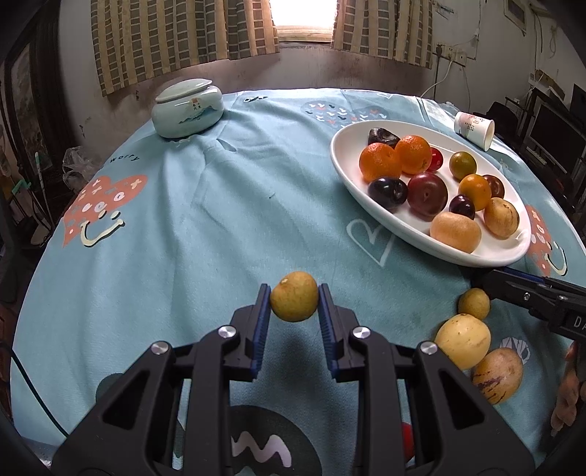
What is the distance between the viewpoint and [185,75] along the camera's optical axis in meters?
0.751

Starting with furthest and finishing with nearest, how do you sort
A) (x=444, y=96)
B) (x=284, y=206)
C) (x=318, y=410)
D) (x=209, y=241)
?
1. (x=444, y=96)
2. (x=284, y=206)
3. (x=209, y=241)
4. (x=318, y=410)

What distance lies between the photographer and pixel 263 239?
0.586 ft

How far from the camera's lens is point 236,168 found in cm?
24.5

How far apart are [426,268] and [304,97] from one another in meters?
0.421

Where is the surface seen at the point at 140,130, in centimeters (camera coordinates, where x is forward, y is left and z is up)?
(37.2, 33.1, 22.1)

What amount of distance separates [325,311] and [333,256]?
0.073 meters

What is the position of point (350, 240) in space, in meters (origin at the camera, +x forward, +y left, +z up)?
(0.176, -0.046, -0.007)

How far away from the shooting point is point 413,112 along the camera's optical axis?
411 millimetres

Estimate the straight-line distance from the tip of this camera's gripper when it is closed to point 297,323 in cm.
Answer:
2.3

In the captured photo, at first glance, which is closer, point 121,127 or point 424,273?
point 424,273

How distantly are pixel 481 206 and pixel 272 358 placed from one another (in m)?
0.234

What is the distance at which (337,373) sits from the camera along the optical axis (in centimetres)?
6.6

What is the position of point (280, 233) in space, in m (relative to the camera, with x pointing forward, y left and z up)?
(0.182, 0.010, -0.001)

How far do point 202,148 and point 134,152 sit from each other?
152 millimetres

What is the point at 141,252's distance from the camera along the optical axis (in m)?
0.168

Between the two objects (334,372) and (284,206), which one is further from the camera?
(284,206)

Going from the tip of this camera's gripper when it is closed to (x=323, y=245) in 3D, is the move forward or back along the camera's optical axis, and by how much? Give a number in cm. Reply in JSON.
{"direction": "forward", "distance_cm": 4.3}

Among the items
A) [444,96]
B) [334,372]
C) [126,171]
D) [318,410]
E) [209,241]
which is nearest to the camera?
[334,372]

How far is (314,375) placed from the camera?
112mm

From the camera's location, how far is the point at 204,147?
0.286 meters

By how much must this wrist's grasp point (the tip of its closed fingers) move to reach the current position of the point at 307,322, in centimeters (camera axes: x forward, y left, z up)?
(0.3, -0.9, -2.2)

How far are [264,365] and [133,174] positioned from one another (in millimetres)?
305

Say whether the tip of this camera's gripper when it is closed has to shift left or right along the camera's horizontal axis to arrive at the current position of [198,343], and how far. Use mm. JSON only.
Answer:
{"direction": "left", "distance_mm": 34}

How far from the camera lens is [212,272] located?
157 mm

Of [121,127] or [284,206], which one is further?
[121,127]

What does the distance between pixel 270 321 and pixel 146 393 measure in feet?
0.318
